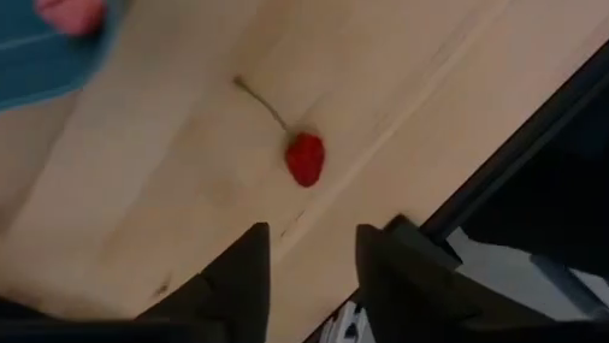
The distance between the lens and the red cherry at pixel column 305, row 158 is 8 in.
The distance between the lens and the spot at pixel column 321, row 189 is 9 in.
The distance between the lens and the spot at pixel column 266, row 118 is 8 in.
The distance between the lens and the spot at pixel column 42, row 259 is 8 in.
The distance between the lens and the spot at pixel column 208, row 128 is 8 in.
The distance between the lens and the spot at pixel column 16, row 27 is 6 in.
